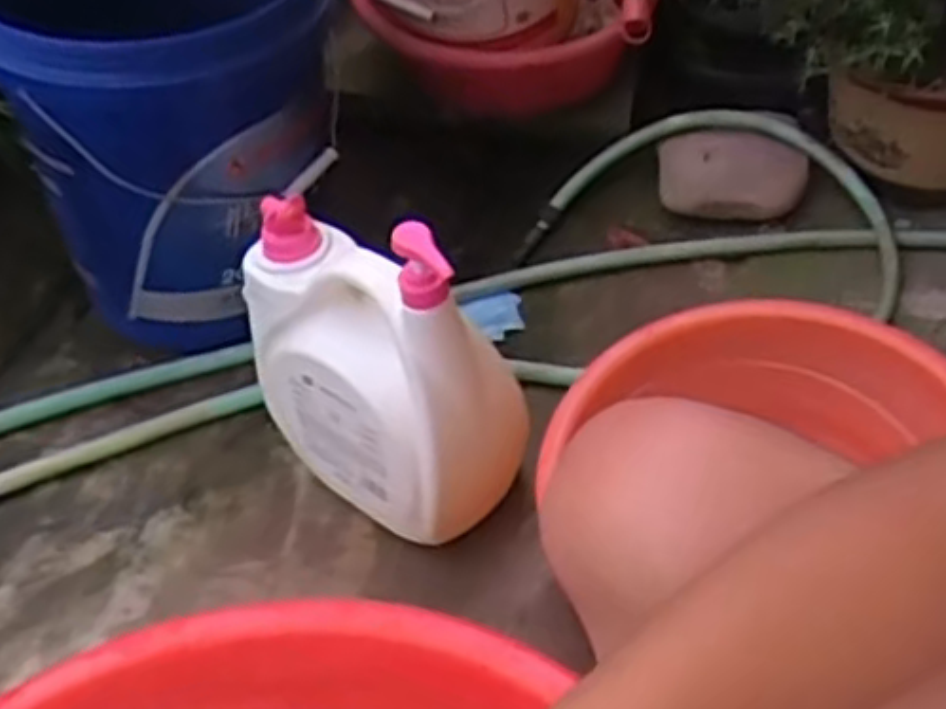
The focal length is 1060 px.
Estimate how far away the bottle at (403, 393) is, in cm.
88.1
